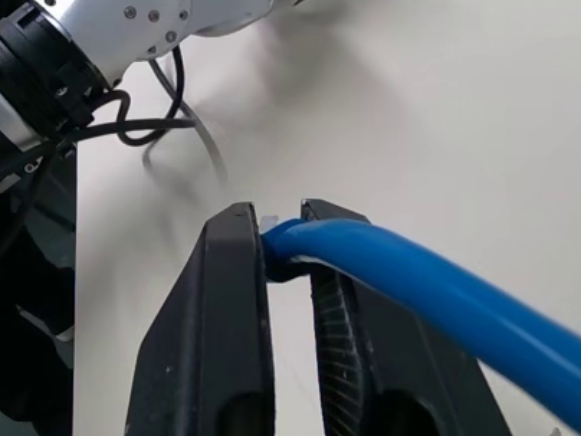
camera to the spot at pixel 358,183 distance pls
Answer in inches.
11.3
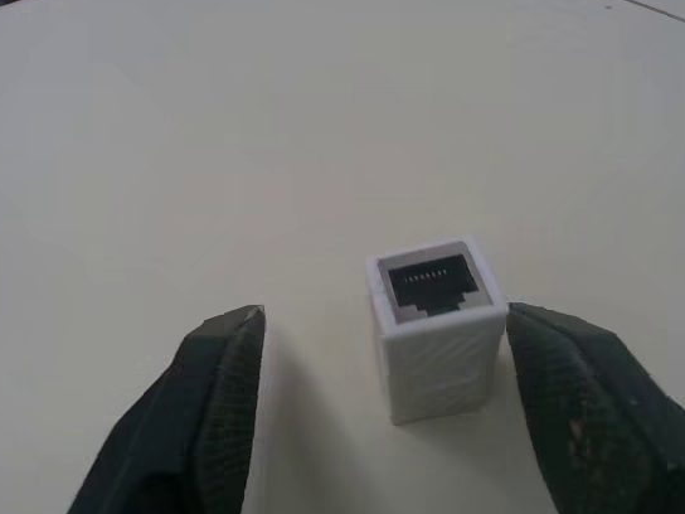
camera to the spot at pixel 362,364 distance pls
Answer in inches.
4.4
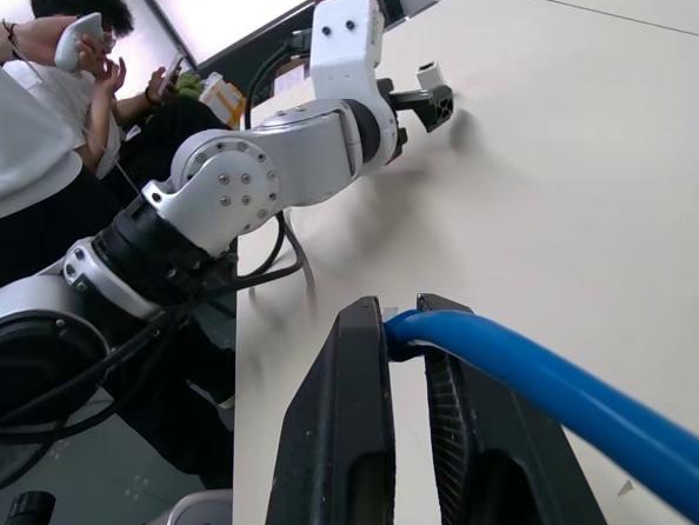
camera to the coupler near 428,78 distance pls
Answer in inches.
16.1
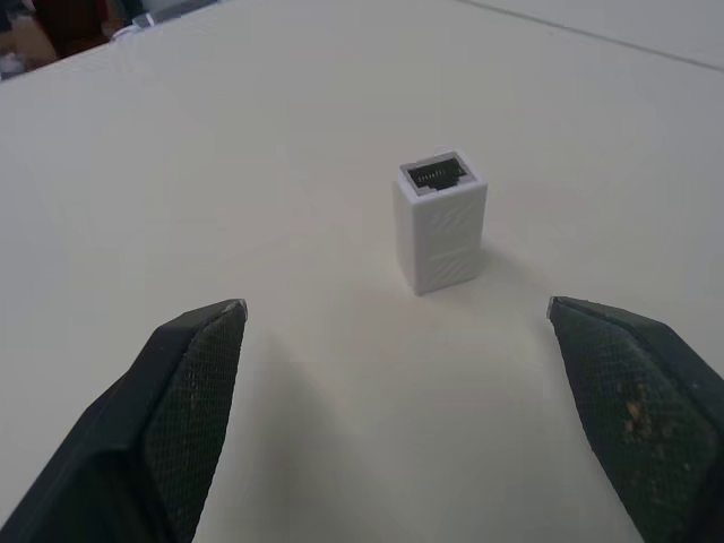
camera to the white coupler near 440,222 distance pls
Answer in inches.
4.5
